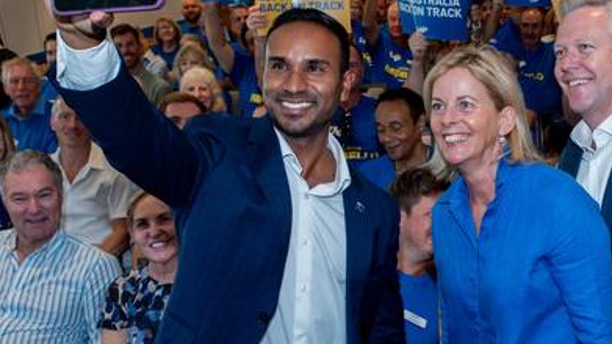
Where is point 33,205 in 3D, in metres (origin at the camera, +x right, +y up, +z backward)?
(-0.93, -0.11, -3.67)

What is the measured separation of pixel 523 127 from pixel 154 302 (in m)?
1.45

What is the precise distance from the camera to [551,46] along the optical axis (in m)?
6.79

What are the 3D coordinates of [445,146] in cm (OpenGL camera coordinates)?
(30, 6, -225)

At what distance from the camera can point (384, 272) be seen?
2224 millimetres

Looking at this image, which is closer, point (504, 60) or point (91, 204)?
point (504, 60)

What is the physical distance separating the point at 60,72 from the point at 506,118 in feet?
3.22

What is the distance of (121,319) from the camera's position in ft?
10.8

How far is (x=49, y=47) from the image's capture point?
7.63 meters

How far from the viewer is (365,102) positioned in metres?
5.74

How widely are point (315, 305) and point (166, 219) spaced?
1.37 meters

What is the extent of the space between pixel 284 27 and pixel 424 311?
1295 millimetres

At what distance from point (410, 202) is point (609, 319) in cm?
107

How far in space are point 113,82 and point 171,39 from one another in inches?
327

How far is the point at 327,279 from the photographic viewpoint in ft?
6.97

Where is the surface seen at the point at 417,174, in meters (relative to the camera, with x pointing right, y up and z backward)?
(0.33, -0.01, -3.12)

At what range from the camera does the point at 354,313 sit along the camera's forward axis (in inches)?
85.0

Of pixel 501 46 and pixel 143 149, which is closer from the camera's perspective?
pixel 143 149

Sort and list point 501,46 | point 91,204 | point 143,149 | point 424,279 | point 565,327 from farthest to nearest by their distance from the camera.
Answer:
point 501,46
point 91,204
point 424,279
point 565,327
point 143,149

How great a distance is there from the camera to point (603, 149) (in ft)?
7.90

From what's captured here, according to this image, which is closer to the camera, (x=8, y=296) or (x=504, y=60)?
(x=504, y=60)

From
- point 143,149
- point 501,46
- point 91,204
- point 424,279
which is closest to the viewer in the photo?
point 143,149

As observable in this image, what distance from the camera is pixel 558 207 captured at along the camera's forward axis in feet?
6.93
